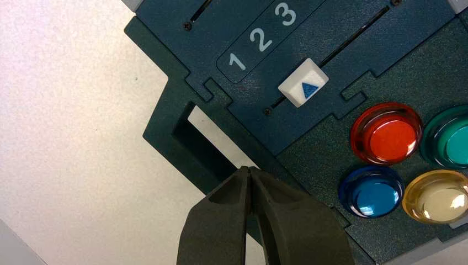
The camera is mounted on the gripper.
For my lab report, what is the width of the white slider @ x=303, y=82?
Answer:
1.8 centimeters
